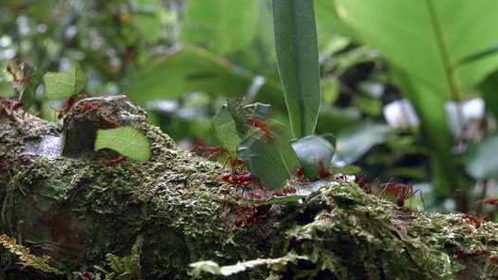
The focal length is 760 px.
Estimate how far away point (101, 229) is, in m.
0.215
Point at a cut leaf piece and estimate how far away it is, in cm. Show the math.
Position in the image: (270, 157)
Edges: (254, 132), (284, 182)
Size in pixels = √((284 - 254)² + (182 - 132)²) = 58 px
True size ≈ 1.5 cm
Distance from the camera = focal length × true size / size in pixels = 760 × 1.5 / 58 = 19.7 cm
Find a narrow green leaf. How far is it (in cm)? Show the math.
Position in the image: (124, 142)
Edges: (97, 134), (149, 149)
Size in pixels = √((149 - 97)² + (149 - 134)²) = 54 px
True size ≈ 1.6 cm
Distance from the camera = focal length × true size / size in pixels = 760 × 1.6 / 54 = 22.5 cm
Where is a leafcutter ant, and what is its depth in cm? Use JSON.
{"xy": [398, 192], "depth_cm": 21.5}
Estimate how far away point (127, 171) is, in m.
0.224
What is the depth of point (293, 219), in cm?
19.9
